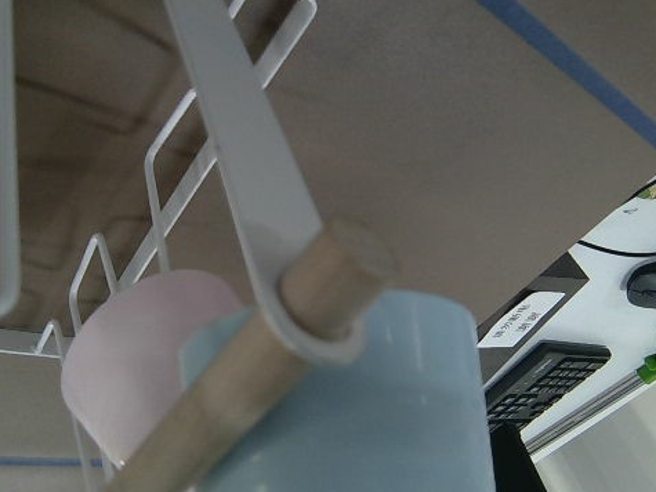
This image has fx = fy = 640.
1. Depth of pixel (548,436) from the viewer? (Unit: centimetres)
103.8 cm.
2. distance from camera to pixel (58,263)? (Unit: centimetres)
30.4 cm.
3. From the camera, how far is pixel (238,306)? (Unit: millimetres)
221 mm.
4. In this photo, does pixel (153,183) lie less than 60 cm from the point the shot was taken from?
Yes.
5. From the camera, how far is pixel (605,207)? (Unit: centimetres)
42.5 cm.
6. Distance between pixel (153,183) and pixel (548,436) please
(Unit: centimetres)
94.2 cm.
